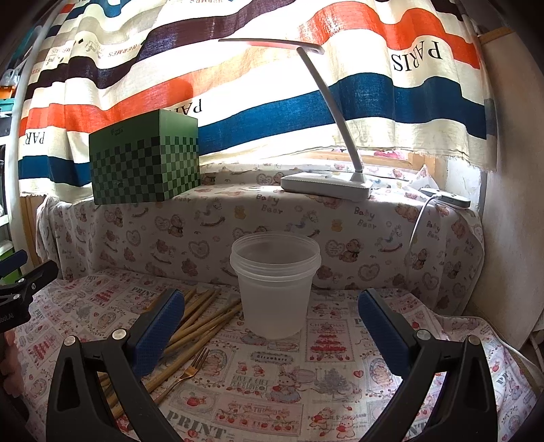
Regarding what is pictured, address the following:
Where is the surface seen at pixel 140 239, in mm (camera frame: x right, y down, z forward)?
(-228, 18, 311)

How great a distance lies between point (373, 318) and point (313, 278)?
227mm

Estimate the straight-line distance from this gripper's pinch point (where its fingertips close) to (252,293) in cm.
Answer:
8.1

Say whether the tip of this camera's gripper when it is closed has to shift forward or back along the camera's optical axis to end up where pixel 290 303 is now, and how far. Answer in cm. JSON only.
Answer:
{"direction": "forward", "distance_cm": 7.3}

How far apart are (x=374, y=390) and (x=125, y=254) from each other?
17.17 inches

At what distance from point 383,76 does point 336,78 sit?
7.4cm

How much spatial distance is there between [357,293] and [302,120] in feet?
1.01

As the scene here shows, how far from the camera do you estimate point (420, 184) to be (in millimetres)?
327

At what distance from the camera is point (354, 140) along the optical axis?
264 mm

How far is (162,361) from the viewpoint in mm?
169

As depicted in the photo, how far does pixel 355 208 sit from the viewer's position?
263 mm

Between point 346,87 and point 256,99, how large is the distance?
6.79 inches

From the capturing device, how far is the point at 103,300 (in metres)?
0.24

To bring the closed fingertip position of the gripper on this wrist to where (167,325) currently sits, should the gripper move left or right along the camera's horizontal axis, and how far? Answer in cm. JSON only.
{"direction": "left", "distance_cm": 5.0}

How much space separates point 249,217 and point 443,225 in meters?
0.30

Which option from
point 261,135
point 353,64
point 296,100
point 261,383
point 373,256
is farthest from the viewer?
point 261,135

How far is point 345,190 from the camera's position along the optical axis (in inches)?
10.08

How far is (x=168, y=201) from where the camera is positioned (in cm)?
28.6

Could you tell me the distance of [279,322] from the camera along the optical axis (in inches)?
8.32

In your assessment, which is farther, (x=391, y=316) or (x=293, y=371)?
(x=293, y=371)

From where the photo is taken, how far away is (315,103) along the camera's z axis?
1.003 ft

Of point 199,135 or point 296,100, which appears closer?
point 296,100

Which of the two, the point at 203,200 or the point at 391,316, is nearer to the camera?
the point at 391,316

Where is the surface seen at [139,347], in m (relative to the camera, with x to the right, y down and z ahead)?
(-0.049, 0.044, 0.057)

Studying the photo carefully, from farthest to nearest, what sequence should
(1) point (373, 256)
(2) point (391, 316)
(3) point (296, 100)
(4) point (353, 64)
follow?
1. (3) point (296, 100)
2. (1) point (373, 256)
3. (4) point (353, 64)
4. (2) point (391, 316)

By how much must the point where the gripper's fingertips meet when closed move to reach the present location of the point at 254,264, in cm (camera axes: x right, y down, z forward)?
(-1.7, -0.5, 5.8)

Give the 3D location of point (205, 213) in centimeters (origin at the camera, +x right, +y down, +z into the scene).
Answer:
(-9.5, -2.3, 28.8)
